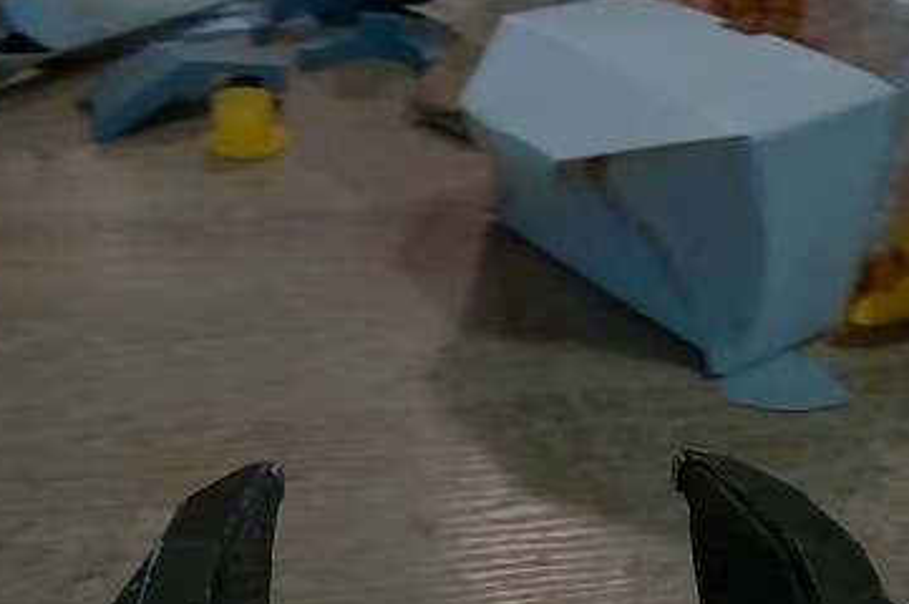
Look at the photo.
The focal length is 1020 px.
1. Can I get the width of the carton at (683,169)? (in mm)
98 mm
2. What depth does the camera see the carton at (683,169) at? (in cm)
21.9 cm
